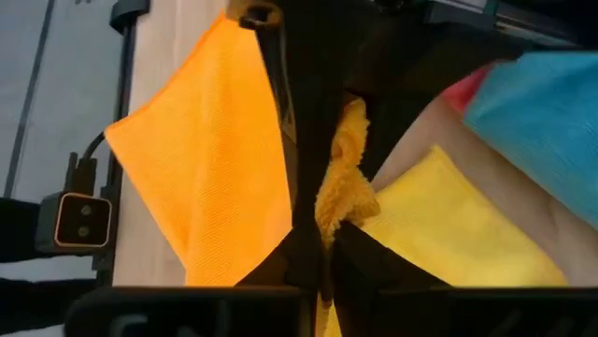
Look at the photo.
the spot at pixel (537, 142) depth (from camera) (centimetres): 15.9
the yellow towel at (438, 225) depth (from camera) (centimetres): 17.5
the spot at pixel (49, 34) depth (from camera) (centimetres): 200.1
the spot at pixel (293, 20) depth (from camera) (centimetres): 6.9
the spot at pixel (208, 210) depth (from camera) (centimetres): 22.9
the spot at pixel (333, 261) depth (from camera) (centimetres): 8.8
